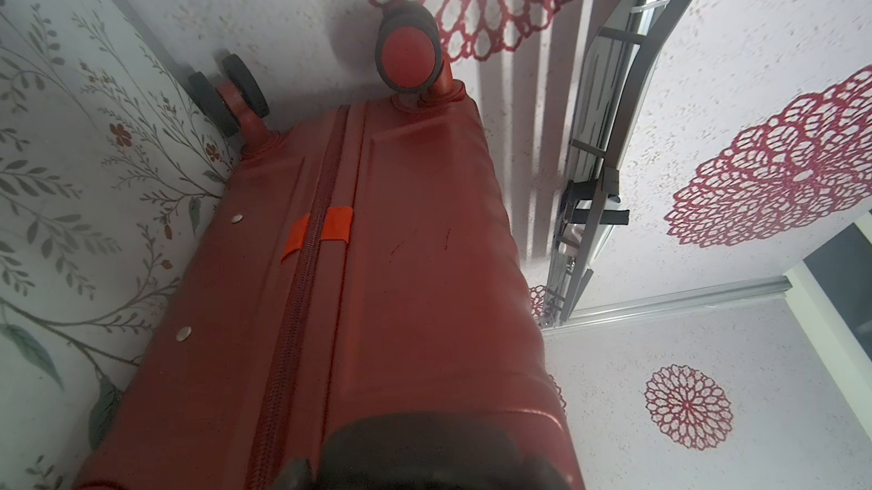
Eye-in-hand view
The red-and-black wheel at [410, 41] measures 5.4 cm across.
Straight-line distance, the red zipper track at [270, 433] to the red-and-black wheel at [410, 41]: 28.1 cm.
